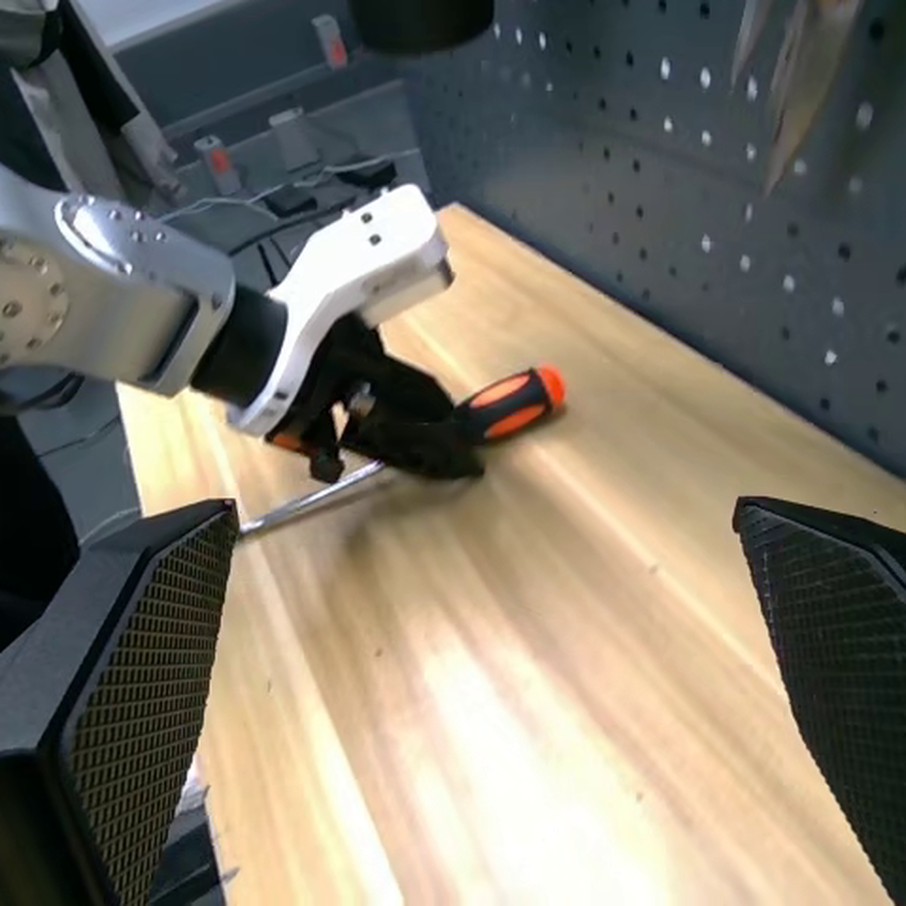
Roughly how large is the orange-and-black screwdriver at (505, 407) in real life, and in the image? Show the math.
Actual size ≈ 5.4 cm
Edges: (465, 428), (561, 380)
Size in the image = √((561 - 465)² + (428 - 380)²) = 107 px
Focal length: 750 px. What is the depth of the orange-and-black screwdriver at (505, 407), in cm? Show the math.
Depth = focal length · actual size / size in the image = 750 · 5.4 / 107 = 37.9 cm
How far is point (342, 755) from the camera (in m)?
0.278
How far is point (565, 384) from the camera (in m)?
0.392
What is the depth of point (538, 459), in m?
0.359
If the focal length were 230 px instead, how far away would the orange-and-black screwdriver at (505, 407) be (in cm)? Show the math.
Depth = focal length · actual size / size in the image = 230 · 5.4 / 107 = 11.6 cm
